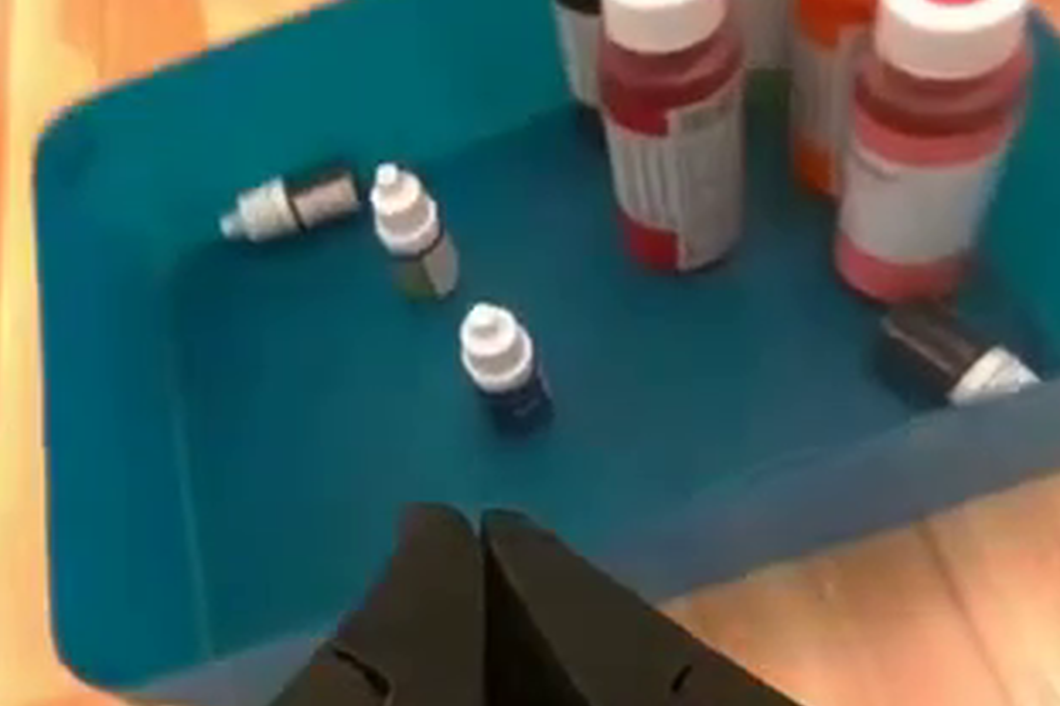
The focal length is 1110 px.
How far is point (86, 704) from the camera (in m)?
0.307
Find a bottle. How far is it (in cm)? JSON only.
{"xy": [945, 83], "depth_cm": 22.7}
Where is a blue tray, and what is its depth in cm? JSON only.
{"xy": [264, 407], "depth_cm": 34.0}
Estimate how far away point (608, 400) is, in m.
0.307
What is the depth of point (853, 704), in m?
0.249
